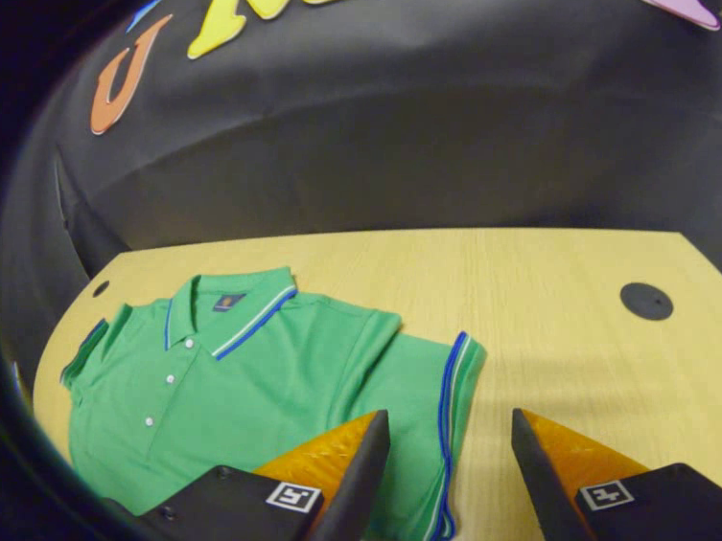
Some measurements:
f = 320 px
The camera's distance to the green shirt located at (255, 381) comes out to 0.202m.
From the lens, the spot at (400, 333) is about 0.223m away.
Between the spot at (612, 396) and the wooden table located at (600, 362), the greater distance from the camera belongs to the wooden table located at (600, 362).
